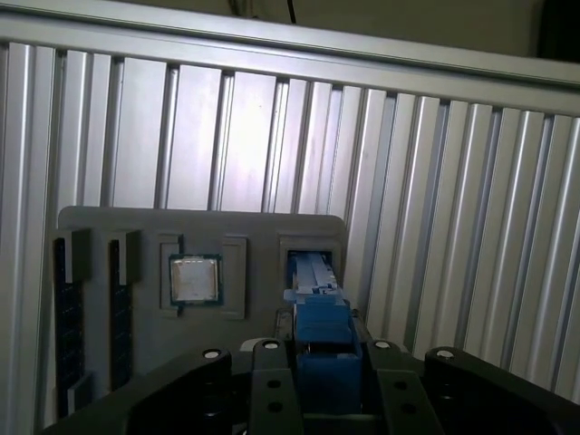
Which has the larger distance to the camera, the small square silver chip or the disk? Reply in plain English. The small square silver chip is the farther one.
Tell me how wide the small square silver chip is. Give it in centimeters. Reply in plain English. Maybe 3.4 centimeters.
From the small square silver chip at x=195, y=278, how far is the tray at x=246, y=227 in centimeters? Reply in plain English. Straight line: 5.0 centimeters.
